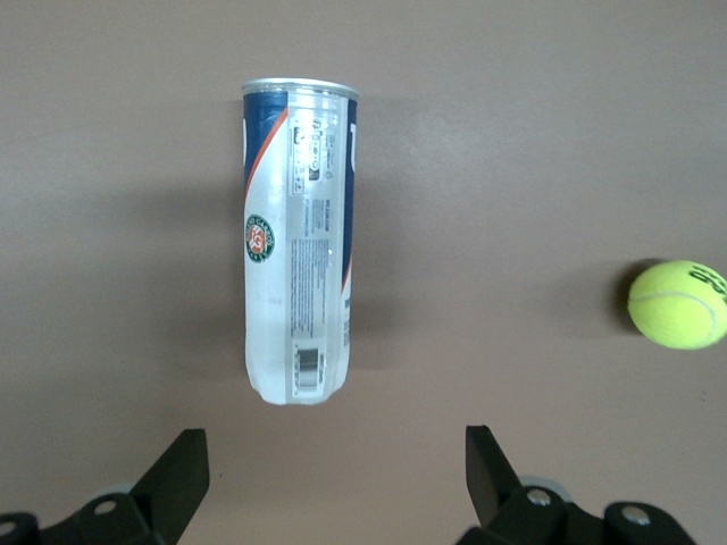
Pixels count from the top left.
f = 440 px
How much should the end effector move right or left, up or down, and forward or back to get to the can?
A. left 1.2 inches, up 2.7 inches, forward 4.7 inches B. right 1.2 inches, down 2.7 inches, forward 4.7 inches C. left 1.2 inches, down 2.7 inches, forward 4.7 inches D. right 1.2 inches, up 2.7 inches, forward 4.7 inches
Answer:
A. left 1.2 inches, up 2.7 inches, forward 4.7 inches
